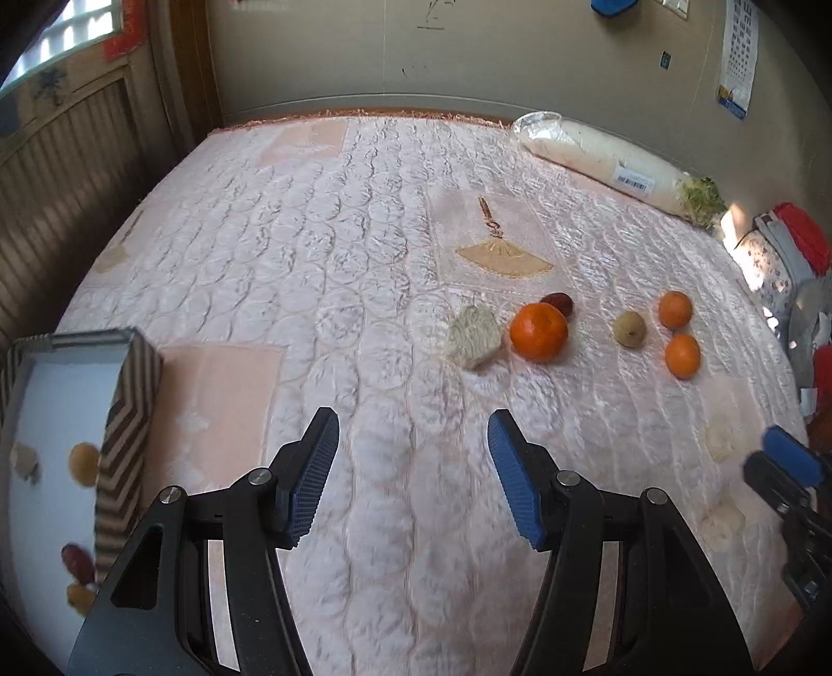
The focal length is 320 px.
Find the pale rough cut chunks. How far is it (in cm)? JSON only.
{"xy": [473, 336], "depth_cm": 16.8}
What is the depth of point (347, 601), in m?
0.105
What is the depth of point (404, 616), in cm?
10.2
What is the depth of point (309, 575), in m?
0.110
